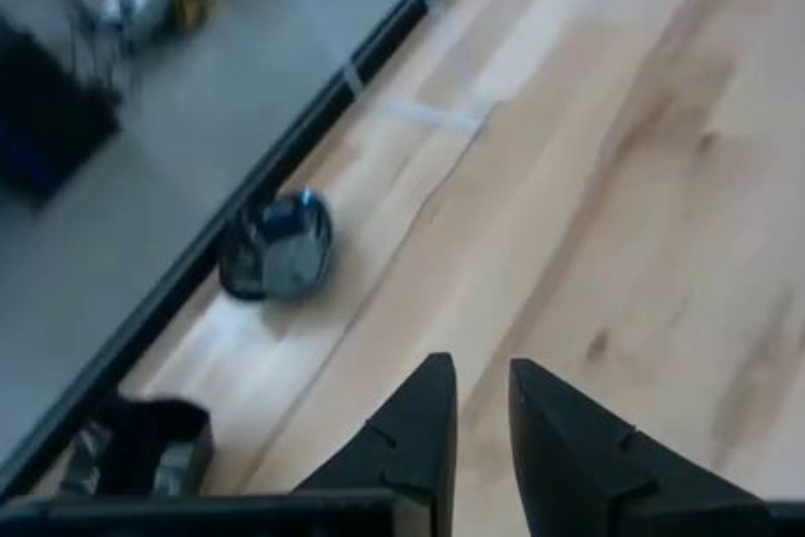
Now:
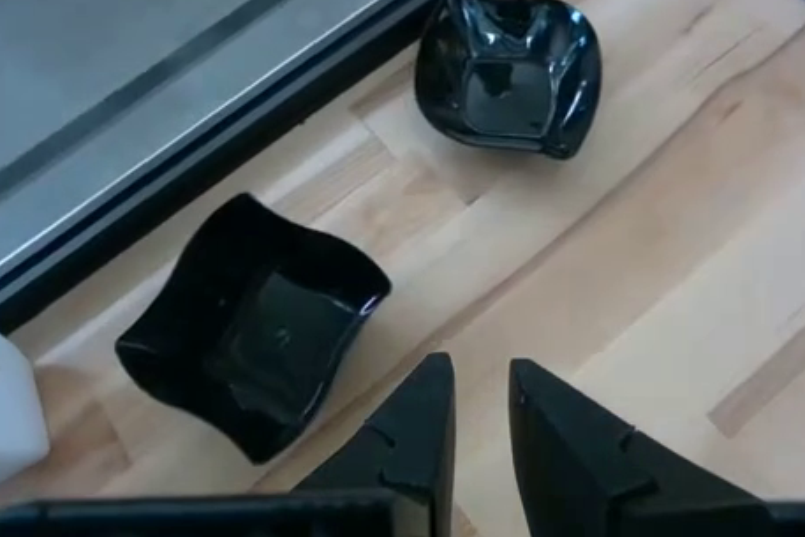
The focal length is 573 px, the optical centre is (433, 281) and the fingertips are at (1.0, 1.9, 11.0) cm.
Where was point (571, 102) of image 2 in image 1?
[325, 255]
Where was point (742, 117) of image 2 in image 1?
[441, 217]
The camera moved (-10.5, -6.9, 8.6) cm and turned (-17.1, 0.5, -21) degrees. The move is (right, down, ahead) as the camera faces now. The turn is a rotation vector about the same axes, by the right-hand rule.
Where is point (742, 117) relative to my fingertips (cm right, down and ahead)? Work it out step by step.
Same point in image 1: (441, 217)
Lens distortion: small
Without the rotation = (441, 217) rotated by (17.1, -0.5, 21) degrees = (494, 43)
Parallax in x = 494 - 742 = -248 px
Pixels from centre = 494 - 433 = 61 px
Depth = (focal length × move right - pixels from centre × move ahead) / parallax = (573 × (-10.5) - 61 × 8.6) / (-248) = (-6016.5 - 524.6) / (-248) = -6541.1 / (-248) = 26.4 cm
Right of the camera ≈ 14.4 cm
Down from the camera ≈ -7.7 cm
From the fingertips = (right, down, depth) - fingertips = (14.4, -7.7, 26.4) - (1.0, 1.9, 11.0) = (13.4, -9.6, 15.4) cm
Is that point where the fingertips would close? no
